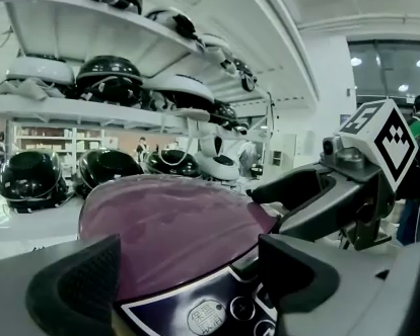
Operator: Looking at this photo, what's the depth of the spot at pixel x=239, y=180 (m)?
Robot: Maybe 1.314 meters.
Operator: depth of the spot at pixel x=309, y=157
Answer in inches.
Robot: Roughly 150.7 inches from the viewpoint.
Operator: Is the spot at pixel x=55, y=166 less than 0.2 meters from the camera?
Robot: no
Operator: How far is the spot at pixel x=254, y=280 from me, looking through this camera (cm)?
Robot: Depth: 9.6 centimeters.
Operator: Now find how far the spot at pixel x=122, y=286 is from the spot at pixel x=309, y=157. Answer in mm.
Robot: Looks like 4671 millimeters.
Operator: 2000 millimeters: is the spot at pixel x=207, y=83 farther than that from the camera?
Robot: no
